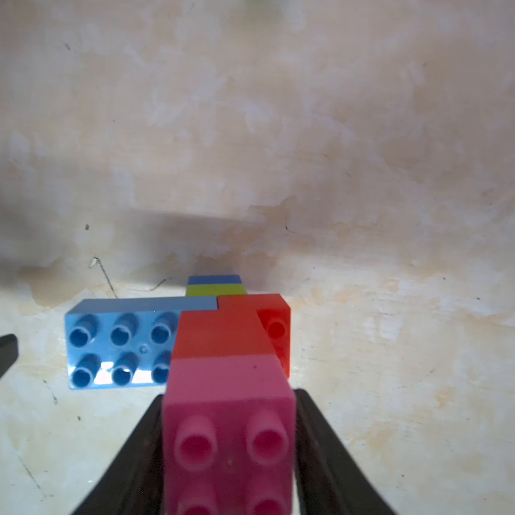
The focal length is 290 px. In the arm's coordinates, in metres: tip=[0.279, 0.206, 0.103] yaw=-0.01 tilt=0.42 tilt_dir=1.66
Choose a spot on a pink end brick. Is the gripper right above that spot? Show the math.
Pink end brick: at (226, 445)
Where the gripper would land: (232, 410)
Error right in the picture ≈ -0.001 m
Error up in the picture ≈ 0.003 m
Picture right, in the arm's axes = (cos(yaw), sin(yaw)) = (cos(-0.01), sin(-0.01)) = (1.000, -0.010)
Picture up, in the arm's axes = (-sin(yaw), cos(yaw)) = (0.010, 1.000)
Move = error right × picture right + error up × picture up = -0.001 × (1.000, -0.010) + 0.003 × (0.010, 1.000) = (-0.001, 0.003) m
Goal = tip + move = (0.279, 0.206) + (-0.001, 0.003) = (0.278, 0.209) m
Distance to move = √((-0.001)² + 0.003²) = 0.003 m
Lined up (within 0.02 m)? 0.003 < 0.02, so yes
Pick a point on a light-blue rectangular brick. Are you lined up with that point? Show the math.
Light-blue rectangular brick: at (121, 349)
Where the gripper would land: (232, 410)
Error right in the picture ≈ -0.051 m
Error up in the picture ≈ 0.004 m
Picture right, in the arm's axes = (cos(yaw), sin(yaw)) = (cos(-0.01), sin(-0.01)) = (1.000, -0.010)
Picture up, in the arm's axes = (-sin(yaw), cos(yaw)) = (0.010, 1.000)
Move = error right × picture right + error up × picture up = -0.051 × (1.000, -0.010) + 0.004 × (0.010, 1.000) = (-0.051, 0.005) m
Goal = tip + move = (0.279, 0.206) + (-0.051, 0.005) = (0.228, 0.211) m
Distance to move = √((-0.051)² + 0.005²) = 0.051 m
Lined up (within 0.02 m)? 0.051 ≥ 0.02, so no
